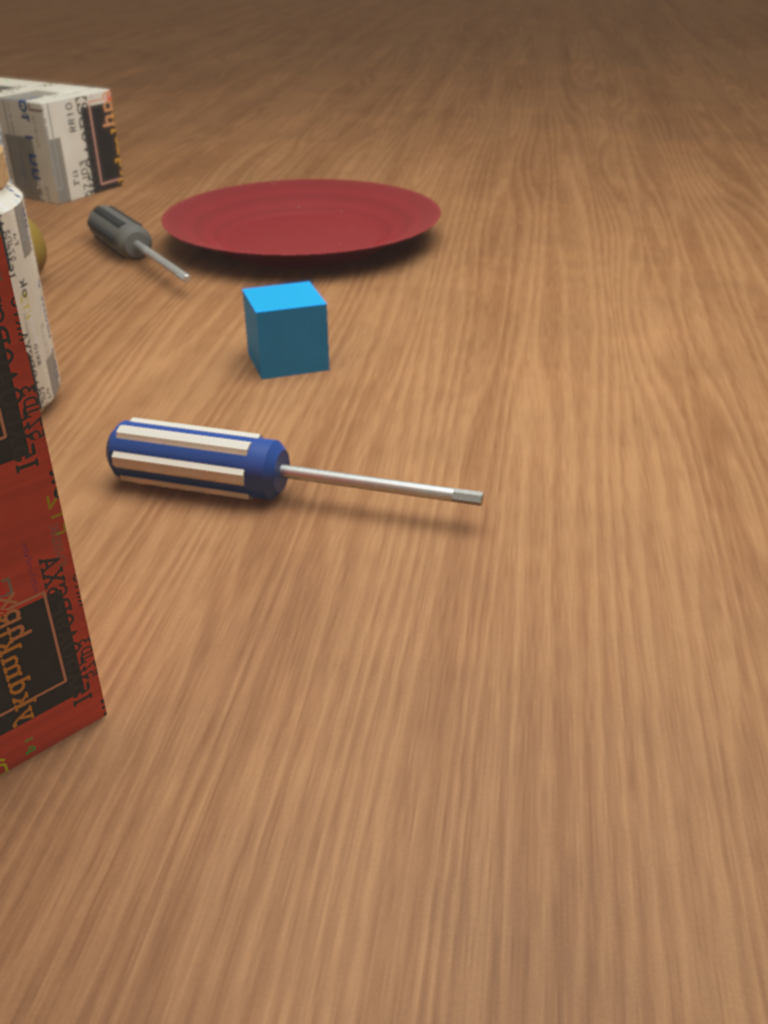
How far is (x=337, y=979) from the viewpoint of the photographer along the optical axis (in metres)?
0.192

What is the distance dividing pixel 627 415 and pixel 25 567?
0.866 feet

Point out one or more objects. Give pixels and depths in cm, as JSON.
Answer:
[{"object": "block", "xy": [286, 330], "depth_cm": 42.7}, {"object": "plate", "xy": [301, 220], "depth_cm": 64.2}]

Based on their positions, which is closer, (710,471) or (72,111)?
(710,471)

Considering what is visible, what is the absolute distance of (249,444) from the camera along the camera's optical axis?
1.102 ft

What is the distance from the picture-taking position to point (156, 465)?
0.342 m

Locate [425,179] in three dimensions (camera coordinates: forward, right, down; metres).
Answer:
(0.751, 0.032, -0.259)

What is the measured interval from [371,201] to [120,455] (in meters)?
0.370

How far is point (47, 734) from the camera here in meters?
0.243

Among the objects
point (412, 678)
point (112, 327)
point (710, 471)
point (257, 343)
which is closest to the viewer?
point (412, 678)

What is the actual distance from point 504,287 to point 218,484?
0.261 meters

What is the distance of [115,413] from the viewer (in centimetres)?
40.8

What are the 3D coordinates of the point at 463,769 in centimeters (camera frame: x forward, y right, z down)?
(23.9, 2.0, 6.4)

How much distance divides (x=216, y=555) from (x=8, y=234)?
15.4cm

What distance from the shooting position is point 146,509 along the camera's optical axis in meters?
0.343

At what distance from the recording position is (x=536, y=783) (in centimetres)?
23.5

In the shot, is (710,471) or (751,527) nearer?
(751,527)

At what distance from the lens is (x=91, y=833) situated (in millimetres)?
223
